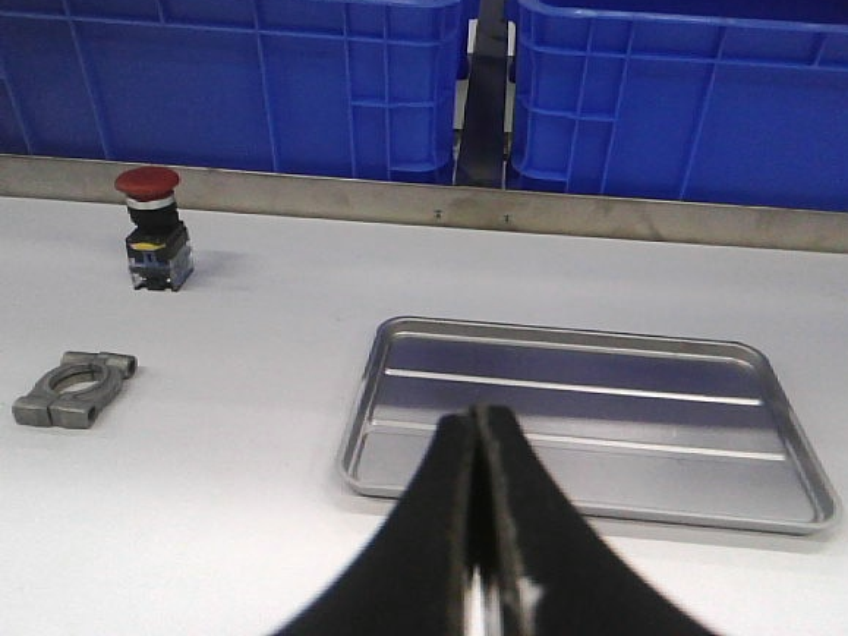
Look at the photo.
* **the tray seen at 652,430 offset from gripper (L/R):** right 10 centimeters
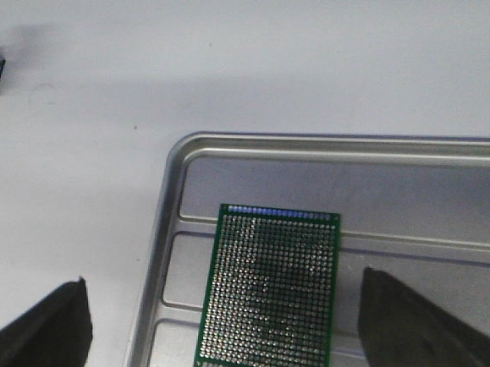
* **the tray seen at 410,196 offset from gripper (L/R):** right 9 centimeters
